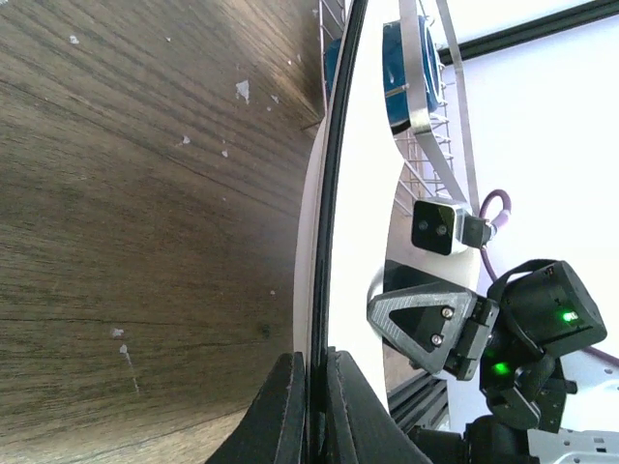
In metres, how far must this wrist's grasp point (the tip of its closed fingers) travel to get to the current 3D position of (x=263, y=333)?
0.170

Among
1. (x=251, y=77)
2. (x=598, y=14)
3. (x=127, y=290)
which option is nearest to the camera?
(x=127, y=290)

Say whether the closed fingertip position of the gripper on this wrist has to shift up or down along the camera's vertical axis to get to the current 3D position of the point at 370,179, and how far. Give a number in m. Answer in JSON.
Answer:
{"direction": "up", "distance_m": 0.060}

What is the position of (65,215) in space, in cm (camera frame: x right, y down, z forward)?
(-10.0, -0.8, 15.1)

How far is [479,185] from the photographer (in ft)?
2.692

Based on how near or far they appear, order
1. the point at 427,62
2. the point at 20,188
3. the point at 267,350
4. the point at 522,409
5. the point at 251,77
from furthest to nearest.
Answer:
the point at 522,409 > the point at 427,62 > the point at 251,77 > the point at 267,350 > the point at 20,188

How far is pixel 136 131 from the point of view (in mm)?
186

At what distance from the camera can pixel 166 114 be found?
20.5 cm

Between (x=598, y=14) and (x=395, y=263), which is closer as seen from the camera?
(x=395, y=263)

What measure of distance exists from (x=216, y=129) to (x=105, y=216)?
0.098 meters

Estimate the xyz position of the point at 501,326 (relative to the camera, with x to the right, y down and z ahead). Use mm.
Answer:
(170, 82, 340)

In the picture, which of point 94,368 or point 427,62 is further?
point 427,62

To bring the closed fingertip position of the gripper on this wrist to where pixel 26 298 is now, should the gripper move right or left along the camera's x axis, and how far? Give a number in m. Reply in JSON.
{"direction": "left", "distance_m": 0.105}

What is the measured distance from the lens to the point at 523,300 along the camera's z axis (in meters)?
0.326

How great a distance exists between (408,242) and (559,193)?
23.21 inches

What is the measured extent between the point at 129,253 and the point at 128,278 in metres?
0.012

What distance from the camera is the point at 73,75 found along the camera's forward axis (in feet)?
0.527

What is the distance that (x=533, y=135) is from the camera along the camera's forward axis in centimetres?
78.9

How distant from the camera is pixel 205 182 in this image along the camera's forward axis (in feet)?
0.740

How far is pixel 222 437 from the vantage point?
21.4 cm

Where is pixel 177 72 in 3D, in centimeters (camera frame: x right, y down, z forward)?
(-7.8, -9.3, 21.5)

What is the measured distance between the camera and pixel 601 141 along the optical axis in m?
0.731

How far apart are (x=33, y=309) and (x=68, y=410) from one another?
4.1 centimetres

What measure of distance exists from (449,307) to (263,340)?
13.5 cm

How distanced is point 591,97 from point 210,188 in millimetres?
850

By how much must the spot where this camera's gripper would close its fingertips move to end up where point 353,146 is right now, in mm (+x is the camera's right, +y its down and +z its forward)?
(16, -71, 58)

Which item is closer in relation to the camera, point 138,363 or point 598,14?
point 138,363
